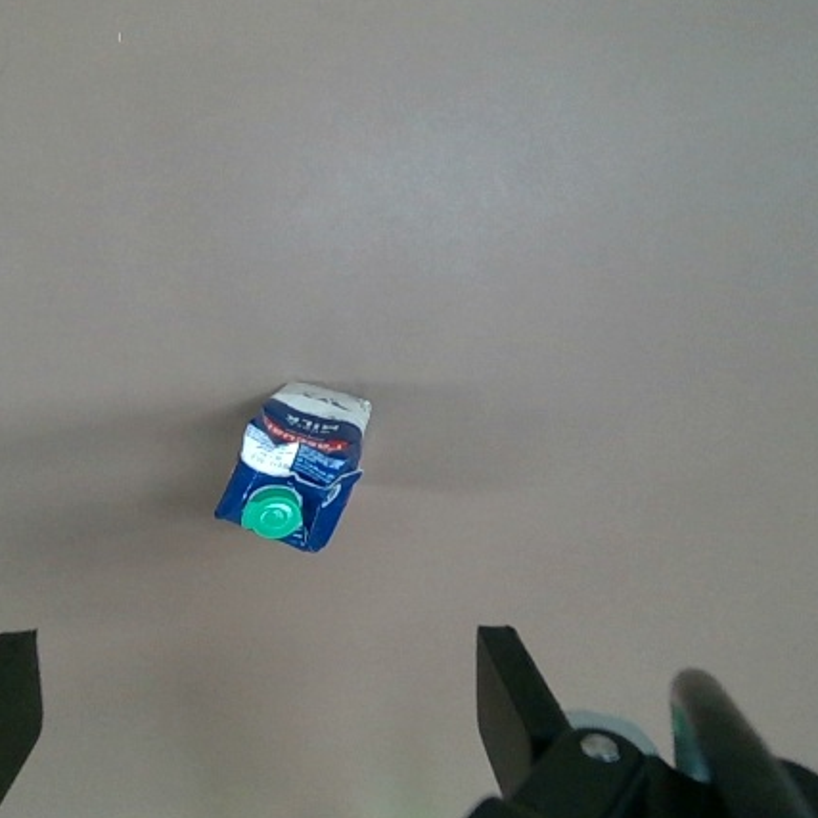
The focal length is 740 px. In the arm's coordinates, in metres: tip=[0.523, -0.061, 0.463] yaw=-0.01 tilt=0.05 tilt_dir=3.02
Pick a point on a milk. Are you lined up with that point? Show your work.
Milk: pixel (297, 468)
Spot straight below the gripper: (315, 384)
Error right in the picture ~ -0.006 m
Error up in the picture ~ -0.026 m
Picture right, in the arm's axes = (cos(yaw), sin(yaw)) = (cos(-0.01), sin(-0.01)) = (1.000, -0.010)
Picture up, in the arm's axes = (-sin(yaw), cos(yaw)) = (0.010, 1.000)
Move = error right * picture right + error up * picture up = -0.006 * (1.000, -0.010) + (-0.026) * (0.010, 1.000) = (-0.006, -0.026) m
New position = tip + move = (0.523, -0.061) + (-0.006, -0.026) = (0.517, -0.087) m
Length of the move = sqrt((-0.006)**2 + (-0.026)**2) = 0.027 m
Lined up (within 0.02 m)? 0.027 >= 0.02, so no
